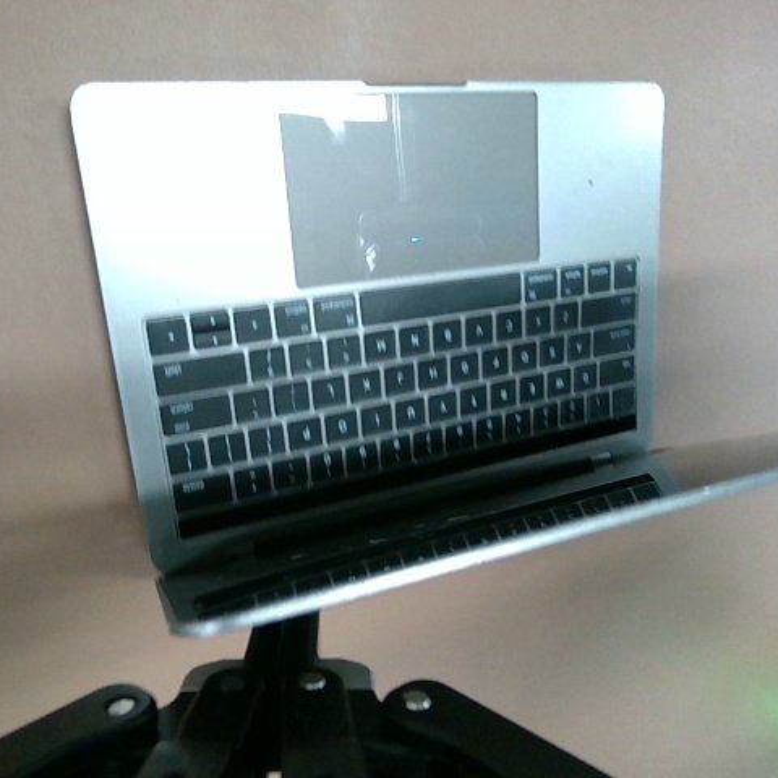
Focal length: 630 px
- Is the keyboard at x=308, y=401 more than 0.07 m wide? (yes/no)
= Yes
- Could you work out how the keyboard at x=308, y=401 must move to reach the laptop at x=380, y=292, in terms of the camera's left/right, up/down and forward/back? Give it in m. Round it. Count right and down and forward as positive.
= 0.03, -0.05, 0.00
